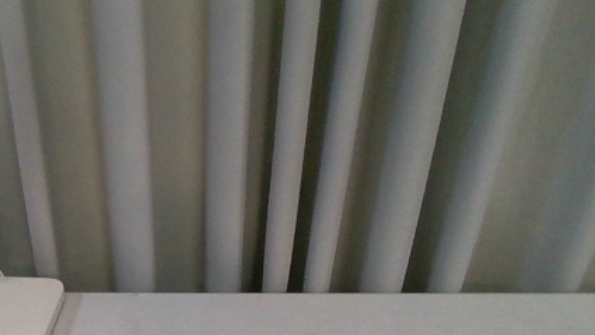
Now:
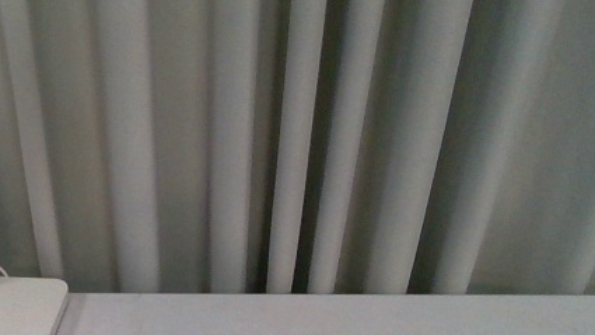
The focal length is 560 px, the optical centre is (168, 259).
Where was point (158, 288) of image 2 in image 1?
[155, 287]
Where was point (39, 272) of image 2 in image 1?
[35, 272]
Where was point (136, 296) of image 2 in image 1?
[132, 295]
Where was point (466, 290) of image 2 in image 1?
[461, 289]
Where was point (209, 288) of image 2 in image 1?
[205, 287]
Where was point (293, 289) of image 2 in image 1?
[288, 288]
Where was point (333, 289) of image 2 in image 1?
[329, 288]
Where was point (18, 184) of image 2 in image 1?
[14, 183]
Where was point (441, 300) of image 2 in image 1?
[436, 299]
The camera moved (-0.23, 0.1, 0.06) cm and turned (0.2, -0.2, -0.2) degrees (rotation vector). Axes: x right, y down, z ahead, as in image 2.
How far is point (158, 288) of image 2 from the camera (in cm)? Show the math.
Same point in image 1: (155, 287)
Lens distortion: small
Corrected for the turn = (155, 287) rotated by (-0.2, 0.2, 0.2) degrees = (157, 289)
Disparity in x = 157 - 158 = -1 px, too small to triangulate
Depth ≈ 66.9 cm
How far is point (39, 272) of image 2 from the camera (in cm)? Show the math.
Same point in image 1: (35, 272)
Lens distortion: small
Corrected for the turn = (35, 272) rotated by (-0.2, 0.2, 0.2) degrees = (37, 273)
Disparity in x = 37 - 39 = -2 px, too small to triangulate
Depth ≈ 66.8 cm
